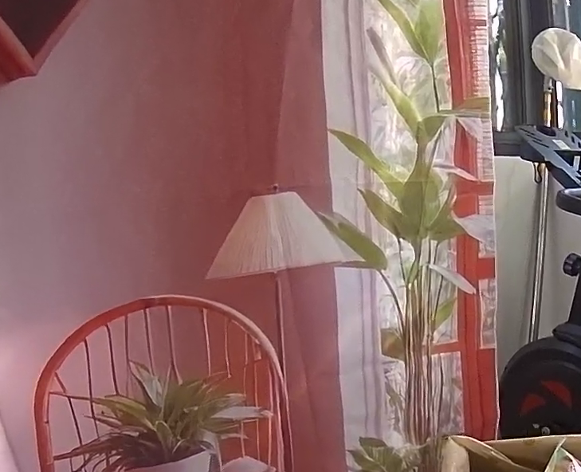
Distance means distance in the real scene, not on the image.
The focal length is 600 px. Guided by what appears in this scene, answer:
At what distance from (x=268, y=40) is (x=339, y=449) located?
697 mm

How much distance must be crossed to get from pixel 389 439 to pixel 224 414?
0.347m

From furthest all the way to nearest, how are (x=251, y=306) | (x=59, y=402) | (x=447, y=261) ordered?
(x=447, y=261), (x=251, y=306), (x=59, y=402)

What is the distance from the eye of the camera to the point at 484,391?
1152 millimetres

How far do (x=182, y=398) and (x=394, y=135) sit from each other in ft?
1.834

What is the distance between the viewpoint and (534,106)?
5.609 ft

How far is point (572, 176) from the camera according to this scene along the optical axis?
1147mm

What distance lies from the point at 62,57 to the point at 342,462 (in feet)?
2.645

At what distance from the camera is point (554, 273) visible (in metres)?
1.595

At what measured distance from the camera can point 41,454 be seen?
0.758 m

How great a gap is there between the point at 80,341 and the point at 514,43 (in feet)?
5.112

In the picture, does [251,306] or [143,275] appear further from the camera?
[251,306]

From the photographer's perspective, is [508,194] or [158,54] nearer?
[158,54]

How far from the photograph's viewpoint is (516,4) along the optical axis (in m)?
1.725

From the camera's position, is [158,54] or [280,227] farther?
[280,227]

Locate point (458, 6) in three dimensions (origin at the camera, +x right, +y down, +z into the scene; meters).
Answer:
(0.304, -0.457, 1.073)

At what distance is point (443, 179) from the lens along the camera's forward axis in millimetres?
1073

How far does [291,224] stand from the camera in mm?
931

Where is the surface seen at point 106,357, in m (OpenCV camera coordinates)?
(-0.263, 0.160, 0.802)

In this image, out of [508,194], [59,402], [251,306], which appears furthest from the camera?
[508,194]

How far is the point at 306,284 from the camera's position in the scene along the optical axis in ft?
3.121

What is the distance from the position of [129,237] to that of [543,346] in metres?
1.014

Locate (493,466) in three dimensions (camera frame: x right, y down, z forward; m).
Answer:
(0.173, 0.198, 0.466)
